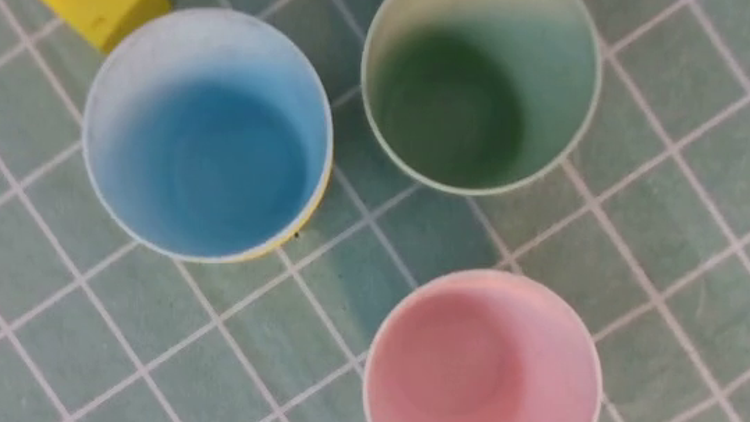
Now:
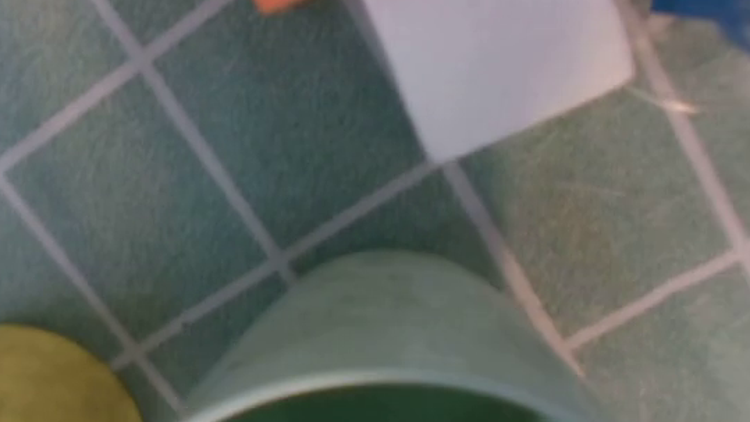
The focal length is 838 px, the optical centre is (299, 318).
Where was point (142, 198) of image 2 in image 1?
[320, 42]
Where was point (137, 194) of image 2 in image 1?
[317, 40]
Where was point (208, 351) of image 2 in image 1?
[348, 125]
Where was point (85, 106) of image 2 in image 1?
out of view
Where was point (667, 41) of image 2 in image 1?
out of view
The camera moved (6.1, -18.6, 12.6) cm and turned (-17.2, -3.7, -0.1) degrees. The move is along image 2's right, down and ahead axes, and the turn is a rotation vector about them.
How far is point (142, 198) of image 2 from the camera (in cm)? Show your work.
Same point in image 1: (320, 42)
Lens distortion: small
Without the rotation = (320, 42) rotated by (17.2, 3.7, 0.1) degrees = (384, -280)
Shift in y = -280 − 198 = -478 px
Pixels from centre = -280 − 318 = -598 px
Depth = (focal length × move down − pixels from centre × move ahead) ÷ shift = (838 × (-18.6) − (-598) × 12.6) ÷ (-478) = (-15586.8 − (-7534.8)) ÷ (-478) = -8052 ÷ (-478) = 16.8 cm
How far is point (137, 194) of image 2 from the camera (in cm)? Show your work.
Same point in image 1: (317, 40)
Lens distortion: small
Without the rotation = (317, 40) rotated by (17.2, 3.7, 0.1) degrees = (380, -283)
Shift in y = -283 − 194 = -477 px
Pixels from centre = -283 − 318 = -601 px
Depth = (focal length × move down − pixels from centre × move ahead) ÷ shift = (838 × (-18.6) − (-601) × 12.6) ÷ (-477) = (-15586.8 − (-7572.6)) ÷ (-477) = -8014.2 ÷ (-477) = 16.8 cm
